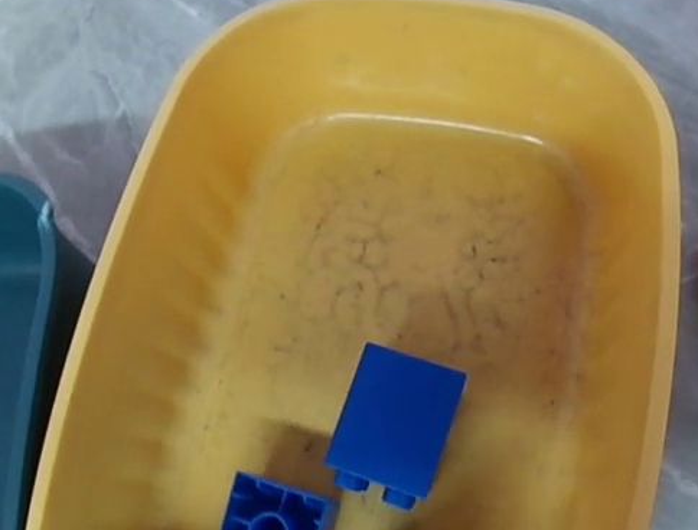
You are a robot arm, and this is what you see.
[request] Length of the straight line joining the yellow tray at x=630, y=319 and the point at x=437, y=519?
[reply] Approximately 90mm.
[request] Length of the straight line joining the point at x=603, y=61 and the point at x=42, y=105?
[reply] Approximately 283mm.
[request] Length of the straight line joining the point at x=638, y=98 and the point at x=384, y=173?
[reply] Approximately 104mm.
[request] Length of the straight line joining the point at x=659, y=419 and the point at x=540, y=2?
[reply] Approximately 215mm.
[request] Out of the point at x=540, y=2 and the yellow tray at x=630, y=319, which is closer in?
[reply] The yellow tray at x=630, y=319.
